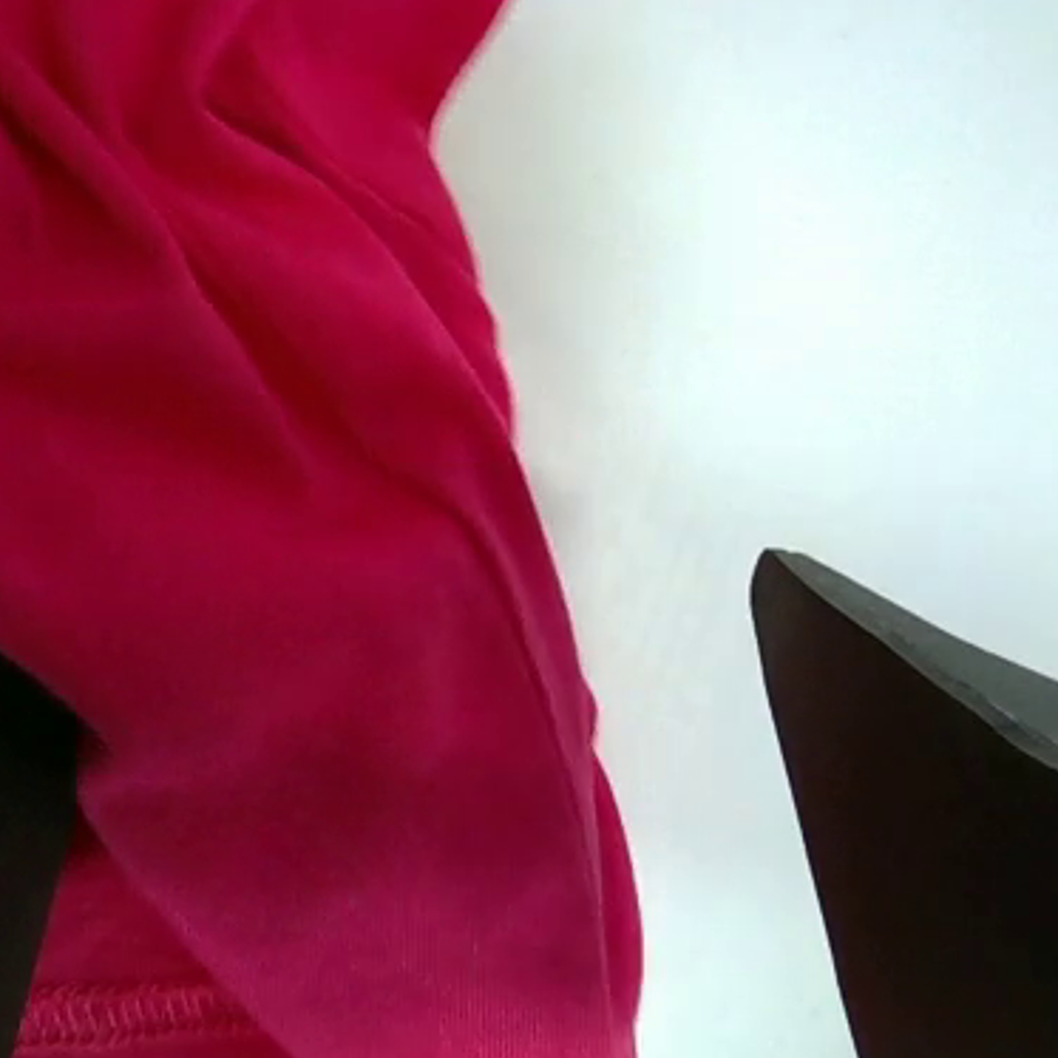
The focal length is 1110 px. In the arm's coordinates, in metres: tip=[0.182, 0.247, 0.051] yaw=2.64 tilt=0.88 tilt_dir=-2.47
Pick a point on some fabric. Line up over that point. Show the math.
Fabric: at (21, 282)
Spot straight below the gripper: (432, 585)
Gap right in the image ≈ -0.051 m
Gap up in the image ≈ 0.039 m
Image right, in the arm's axes = (cos(yaw), sin(yaw)) = (cos(2.64), sin(2.64)) = (-0.877, 0.481)
Image up, in the arm's axes = (-sin(yaw), cos(yaw)) = (-0.481, -0.877)
Move = gap right * image right + gap up * image up = -0.051 * (-0.877, 0.481) + 0.039 * (-0.481, -0.877) = (0.026, -0.059) m
Target = tip + move = (0.182, 0.247) + (0.026, -0.059) = (0.208, 0.188) m
Length of the move = sqrt(0.026^2 + (-0.059)^2) = 0.064 m
Lined up to begin with (within 0.02 m)? 0.064 >= 0.02, so no
